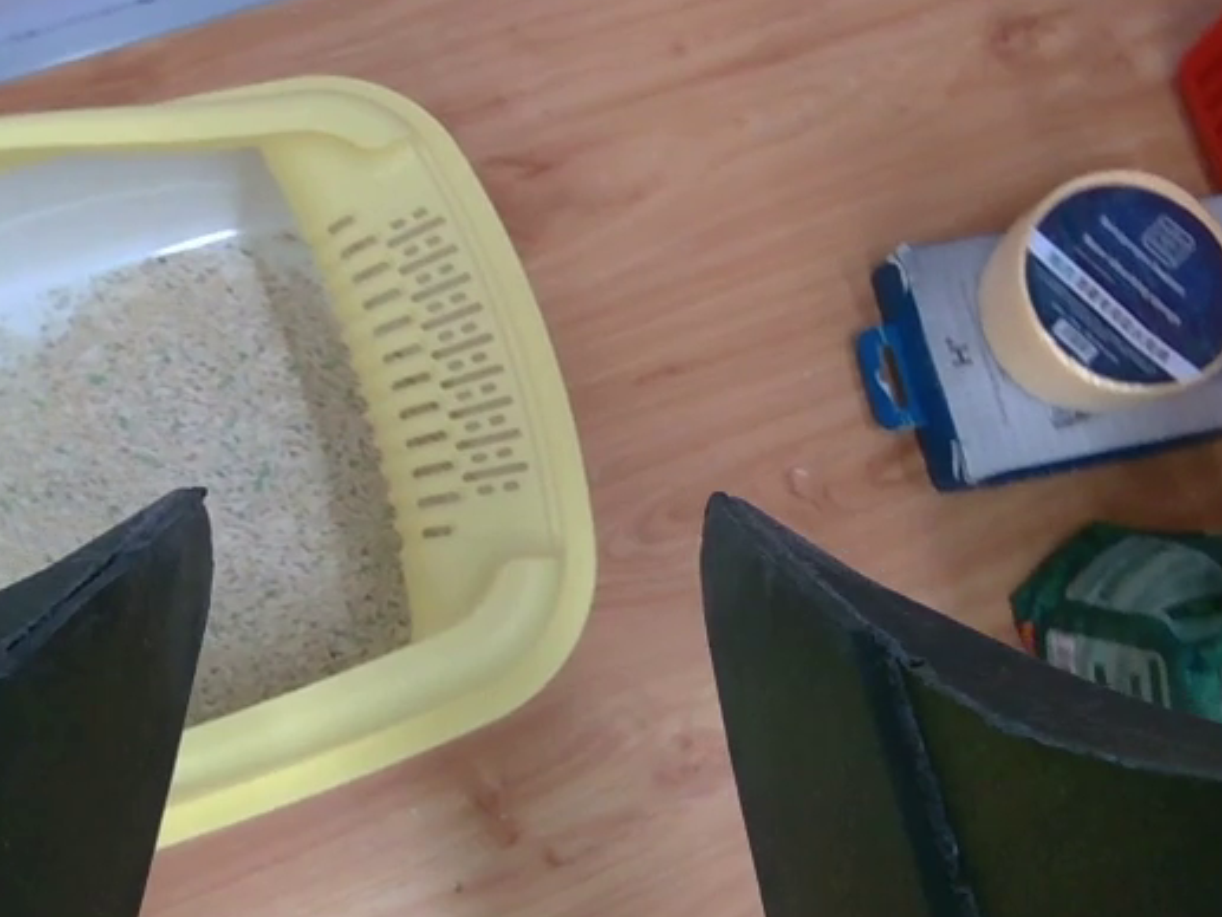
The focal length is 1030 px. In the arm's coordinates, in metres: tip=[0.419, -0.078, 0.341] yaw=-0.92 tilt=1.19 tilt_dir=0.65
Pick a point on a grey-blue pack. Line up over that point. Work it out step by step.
Grey-blue pack: pixel (989, 412)
Spot straight below the gripper: (443, 628)
Error right in the image ≈ 0.252 m
Error up in the image ≈ 0.106 m
Image right, in the arm's axes = (cos(yaw), sin(yaw)) = (cos(-0.92), sin(-0.92)) = (0.606, -0.796)
Image up, in the arm's axes = (-sin(yaw), cos(yaw)) = (0.796, 0.606)
Move = error right · image right + error up · image up = 0.252 · (0.606, -0.796) + 0.106 · (0.796, 0.606) = (0.237, -0.136) m
New position = tip + move = (0.419, -0.078) + (0.237, -0.136) = (0.656, -0.214) m
Distance to move = √(0.237² + (-0.136)²) = 0.273 m
Lined up to begin with (within 0.02 m)? 0.273 ≥ 0.02, so no
